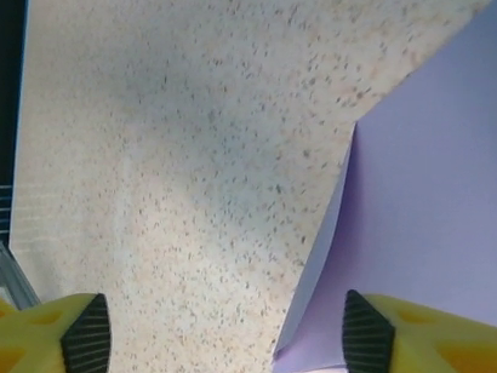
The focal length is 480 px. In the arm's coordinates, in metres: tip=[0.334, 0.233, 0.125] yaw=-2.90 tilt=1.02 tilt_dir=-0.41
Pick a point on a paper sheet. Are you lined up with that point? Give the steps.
Paper sheet: pixel (473, 208)
Spot straight below the gripper: (493, 255)
Offset right in the image ≈ -0.005 m
Offset up in the image ≈ 0.016 m
Image right, in the arm's axes = (cos(yaw), sin(yaw)) = (cos(-2.90), sin(-2.90)) = (-0.971, -0.239)
Image up, in the arm's axes = (-sin(yaw), cos(yaw)) = (0.239, -0.971)
Move = offset right × image right + offset up × image up = -0.005 × (-0.971, -0.239) + 0.016 × (0.239, -0.971) = (0.009, -0.014) m
Target = tip + move = (0.334, 0.233) + (0.009, -0.014) = (0.343, 0.219) m
Distance to move = √(0.009² + (-0.014)²) = 0.017 m
Lined up (within 0.02 m)? 0.017 < 0.02, so yes
